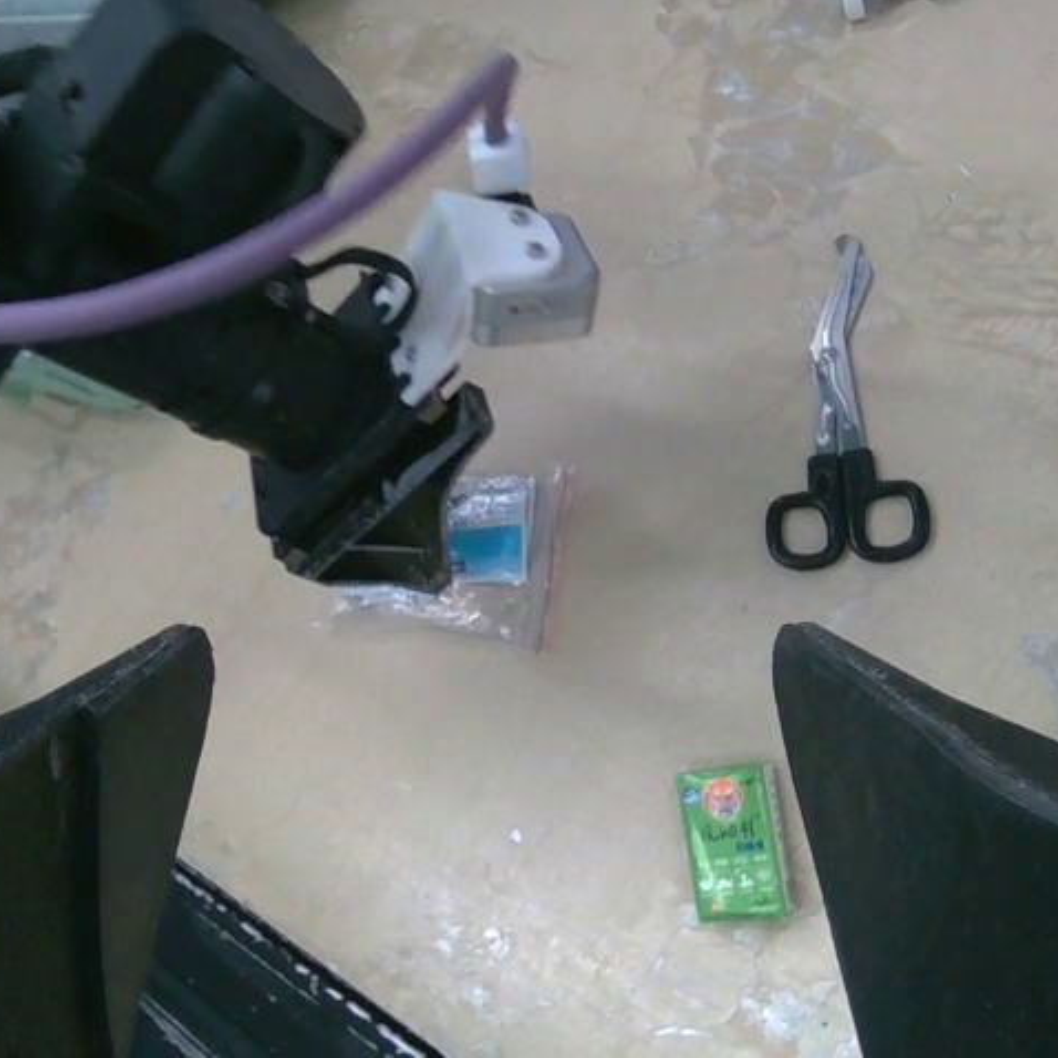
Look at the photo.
what length is the small green box
I'd guess 5.4cm.
Can you tell whether the small green box is broader than 2.2cm? True or false?
true
Can you tell how far the small green box is from the camera?
It's roughly 36.6cm from the lens.
